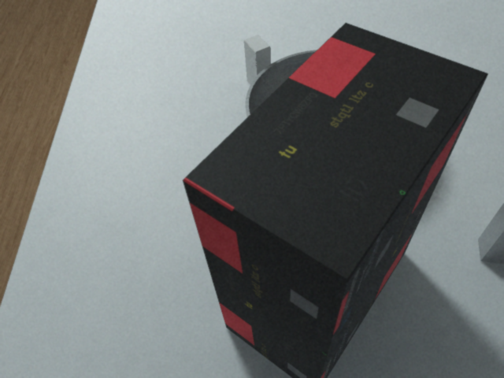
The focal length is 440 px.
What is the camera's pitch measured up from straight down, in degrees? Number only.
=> 37
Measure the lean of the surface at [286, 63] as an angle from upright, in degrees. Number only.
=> 16
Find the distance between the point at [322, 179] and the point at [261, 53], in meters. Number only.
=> 0.32
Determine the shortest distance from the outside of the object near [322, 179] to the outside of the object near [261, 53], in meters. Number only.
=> 0.17
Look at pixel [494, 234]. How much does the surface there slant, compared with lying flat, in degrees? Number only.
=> 90
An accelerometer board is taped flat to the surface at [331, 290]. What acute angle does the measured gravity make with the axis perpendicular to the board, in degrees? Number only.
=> 90
